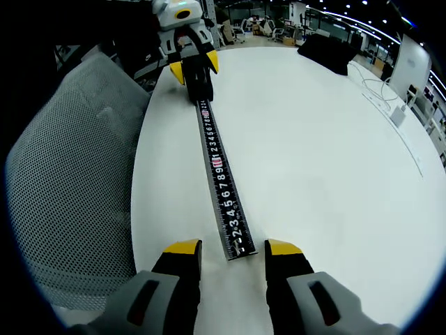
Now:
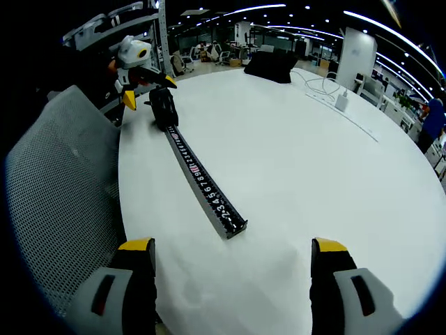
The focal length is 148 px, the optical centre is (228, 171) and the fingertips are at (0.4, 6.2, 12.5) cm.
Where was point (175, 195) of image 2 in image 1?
[190, 186]
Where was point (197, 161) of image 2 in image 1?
[223, 152]
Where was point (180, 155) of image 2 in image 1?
[204, 141]
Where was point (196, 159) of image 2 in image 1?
[222, 150]
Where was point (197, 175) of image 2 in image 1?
[218, 172]
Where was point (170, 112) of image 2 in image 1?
[204, 85]
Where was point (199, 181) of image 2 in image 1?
[219, 180]
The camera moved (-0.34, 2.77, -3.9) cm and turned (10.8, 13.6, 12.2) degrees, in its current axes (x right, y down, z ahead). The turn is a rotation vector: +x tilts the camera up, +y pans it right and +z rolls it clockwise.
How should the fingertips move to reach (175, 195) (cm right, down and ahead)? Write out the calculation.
In image 1: (190, 186)
Lens distortion: small
Corrected for the turn = (190, 186) rotated by (-10.8, -13.6, -12.2) degrees = (155, 231)
Shift in y = 231 - 195 = 36 px
Pixels from centre = 231 - 171 = 60 px
Depth = (focal length * move down - pixels from centre * move ahead) / shift = (148 * 2.77 - 60 * (-3.9)) / 36 = (409.96 - (-234)) / 36 = 643.96 / 36 = 17.9 cm
Right of the camera: about -6.7 cm
Down from the camera: about 3.1 cm
Offset = (right, down, depth) - fingertips = (-6.7, 3.1, 17.9) - (0.4, 6.2, 12.5) = (-7.1, -3.1, 5.4) cm
Between the fingers? no
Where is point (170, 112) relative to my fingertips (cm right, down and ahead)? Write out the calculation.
In image 1: (204, 85)
Lens distortion: too large to triangulate
Depth: about 26.2 cm
Right of the camera: about -11.6 cm
Down from the camera: about -11.7 cm
Offset = (right, down, depth) - fingertips = (-11.6, -11.7, 26.2) - (0.4, 6.2, 12.5) = (-12.0, -17.9, 13.7) cm
Between the fingers? no
